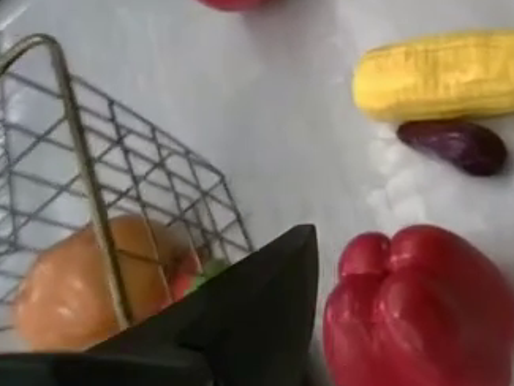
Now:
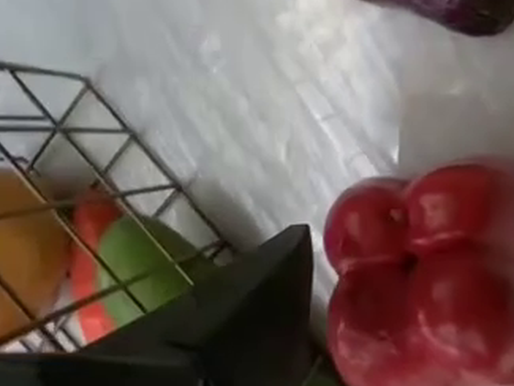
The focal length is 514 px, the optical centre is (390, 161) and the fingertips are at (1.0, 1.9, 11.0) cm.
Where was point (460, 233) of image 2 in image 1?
[418, 258]
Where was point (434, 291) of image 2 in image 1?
[394, 294]
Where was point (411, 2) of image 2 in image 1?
[436, 147]
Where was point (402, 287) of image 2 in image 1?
[376, 291]
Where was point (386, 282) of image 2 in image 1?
[367, 286]
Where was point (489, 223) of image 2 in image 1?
[441, 261]
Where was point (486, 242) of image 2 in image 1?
[436, 272]
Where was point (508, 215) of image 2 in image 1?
[456, 263]
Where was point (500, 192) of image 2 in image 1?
[454, 247]
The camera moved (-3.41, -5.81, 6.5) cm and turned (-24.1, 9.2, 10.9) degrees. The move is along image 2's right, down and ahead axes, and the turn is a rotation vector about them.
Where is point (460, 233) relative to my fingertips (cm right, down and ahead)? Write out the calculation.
Match in image 1: (418, 258)
Lens distortion: small
Corrected for the turn = (418, 258) rotated by (24.1, -9.2, -10.9) degrees = (331, 40)
Shift in y = 40 - 233 = -193 px
Pixels from centre = 40 - 161 = -121 px
Depth = (focal length * move down - pixels from centre * move ahead) / shift = (514 * (-5.81) - (-121) * 6.5) / (-193) = (-2986.34 - (-786.5)) / (-193) = -2199.84 / (-193) = 11.4 cm
Right of the camera = (x - centre x) * depth / focal length = (460 - 390) * 11.4 / 514 = 1.6 cm
Down from the camera = (y - centre y) * depth / focal length = (233 - 161) * 11.4 / 514 = 1.6 cm
From the fingertips = (right, down, depth) - fingertips = (1.6, 1.6, 11.4) - (1.0, 1.9, 11.0) = (0.6, -0.3, 0.4) cm
Is that point where the fingertips would close? maybe
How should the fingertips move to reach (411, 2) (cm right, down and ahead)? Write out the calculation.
Match in image 1: (436, 147)
Lens distortion: small
Corrected for the turn = (436, 147) rotated by (24.1, -9.2, -10.9) degrees = (327, -86)
Shift in y = -86 - 2 = -88 px
Pixels from centre = -86 - 161 = -247 px
Depth = (focal length * move down - pixels from centre * move ahead) / shift = (514 * (-5.81) - (-247) * 6.5) / (-88) = (-2986.34 - (-1605.5)) / (-88) = -1380.84 / (-88) = 15.7 cm
Right of the camera = (x - centre x) * depth / focal length = (411 - 390) * 15.7 / 514 = 0.6 cm
Down from the camera = (y - centre y) * depth / focal length = (2 - 161) * 15.7 / 514 = -4.9 cm
From the fingertips = (right, down, depth) - fingertips = (0.6, -4.9, 15.7) - (1.0, 1.9, 11.0) = (-0.4, -6.8, 4.7) cm
Is that point where the fingertips would close? no
